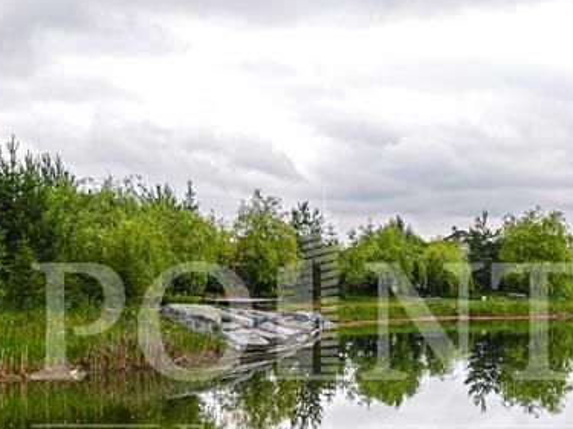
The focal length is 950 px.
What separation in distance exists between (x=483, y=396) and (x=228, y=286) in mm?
19845

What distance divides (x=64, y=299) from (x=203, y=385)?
814 centimetres

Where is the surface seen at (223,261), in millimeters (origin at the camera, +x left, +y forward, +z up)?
(2569, 39240, -1953)

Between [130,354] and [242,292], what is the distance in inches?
678

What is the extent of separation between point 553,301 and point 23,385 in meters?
34.3

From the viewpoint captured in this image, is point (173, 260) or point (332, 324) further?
point (332, 324)

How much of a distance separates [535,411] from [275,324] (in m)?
15.1

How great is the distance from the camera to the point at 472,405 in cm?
1879

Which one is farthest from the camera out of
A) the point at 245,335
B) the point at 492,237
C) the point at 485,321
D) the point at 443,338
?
the point at 492,237

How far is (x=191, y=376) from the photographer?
22.7 metres

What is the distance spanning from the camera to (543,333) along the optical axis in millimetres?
37256

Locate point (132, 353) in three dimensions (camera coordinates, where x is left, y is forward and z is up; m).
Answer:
(3.70, 22.91, -3.34)

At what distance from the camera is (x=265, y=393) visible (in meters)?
19.9

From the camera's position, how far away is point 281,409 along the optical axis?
17967 millimetres

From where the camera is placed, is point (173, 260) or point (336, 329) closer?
point (173, 260)

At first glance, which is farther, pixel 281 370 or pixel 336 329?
pixel 336 329

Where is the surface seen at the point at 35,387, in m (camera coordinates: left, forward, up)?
(5.24, 20.06, -3.62)

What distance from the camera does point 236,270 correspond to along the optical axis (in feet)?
132

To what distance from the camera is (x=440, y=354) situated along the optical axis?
2894cm

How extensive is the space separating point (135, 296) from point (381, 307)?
18400 mm

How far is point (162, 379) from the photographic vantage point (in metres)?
21.9

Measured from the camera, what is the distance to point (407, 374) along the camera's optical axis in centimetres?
2384

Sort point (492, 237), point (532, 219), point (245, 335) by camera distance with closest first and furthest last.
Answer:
point (245, 335)
point (532, 219)
point (492, 237)
